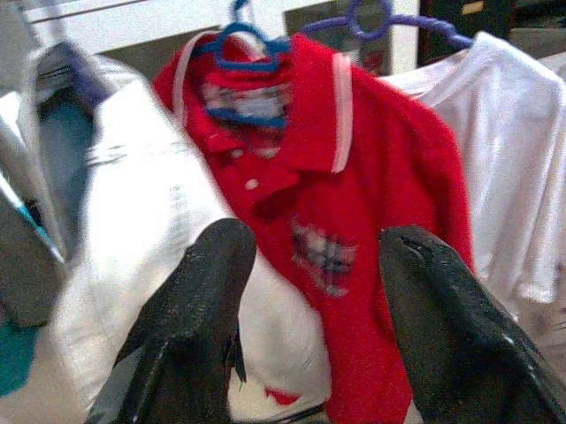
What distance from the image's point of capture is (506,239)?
1.193ft

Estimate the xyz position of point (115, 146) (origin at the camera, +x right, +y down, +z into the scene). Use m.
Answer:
(-0.094, -0.036, 0.195)

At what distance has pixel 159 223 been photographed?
0.208 m

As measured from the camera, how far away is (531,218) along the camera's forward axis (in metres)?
0.344

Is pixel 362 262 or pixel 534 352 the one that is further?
pixel 362 262

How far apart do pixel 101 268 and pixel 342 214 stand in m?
0.205

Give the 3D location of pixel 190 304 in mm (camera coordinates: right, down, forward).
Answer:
(-18, 17, 65)

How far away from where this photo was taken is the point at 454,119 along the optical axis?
0.325m

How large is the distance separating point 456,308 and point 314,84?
24.0 centimetres

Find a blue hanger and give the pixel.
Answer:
(243,53)

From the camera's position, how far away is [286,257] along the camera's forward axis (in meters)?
0.408

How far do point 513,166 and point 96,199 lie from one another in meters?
0.337

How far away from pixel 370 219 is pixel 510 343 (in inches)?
10.42

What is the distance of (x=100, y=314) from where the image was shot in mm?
204

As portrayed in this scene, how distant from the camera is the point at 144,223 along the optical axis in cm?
20.5

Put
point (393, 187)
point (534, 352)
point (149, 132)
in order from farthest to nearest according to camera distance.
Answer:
1. point (393, 187)
2. point (149, 132)
3. point (534, 352)

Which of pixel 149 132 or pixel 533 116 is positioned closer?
pixel 149 132

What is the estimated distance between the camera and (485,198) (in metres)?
0.341
